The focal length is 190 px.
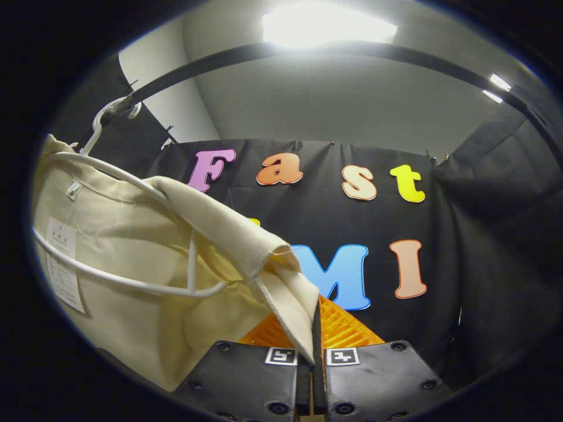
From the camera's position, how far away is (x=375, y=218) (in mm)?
723

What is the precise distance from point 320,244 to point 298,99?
1.89 meters

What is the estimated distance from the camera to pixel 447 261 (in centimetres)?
53.8

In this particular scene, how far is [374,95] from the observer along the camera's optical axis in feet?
4.75

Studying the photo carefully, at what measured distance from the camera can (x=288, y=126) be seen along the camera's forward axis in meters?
2.20

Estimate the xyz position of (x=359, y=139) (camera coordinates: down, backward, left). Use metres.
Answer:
(-1.082, -2.139, -0.986)

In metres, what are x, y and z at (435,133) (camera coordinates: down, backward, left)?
(-1.141, -1.569, -1.860)

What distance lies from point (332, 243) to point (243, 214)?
0.39 metres

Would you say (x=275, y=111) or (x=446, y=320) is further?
(x=275, y=111)

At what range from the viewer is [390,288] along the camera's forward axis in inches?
22.33

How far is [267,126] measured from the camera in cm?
224.0

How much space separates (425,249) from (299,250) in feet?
1.81

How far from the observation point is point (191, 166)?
0.96 m

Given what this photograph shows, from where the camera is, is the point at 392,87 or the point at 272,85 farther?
the point at 272,85

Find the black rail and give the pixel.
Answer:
(345, 48)

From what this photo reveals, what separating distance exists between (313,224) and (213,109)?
2280 mm

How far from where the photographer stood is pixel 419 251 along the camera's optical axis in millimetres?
621

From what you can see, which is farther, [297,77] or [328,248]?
[297,77]
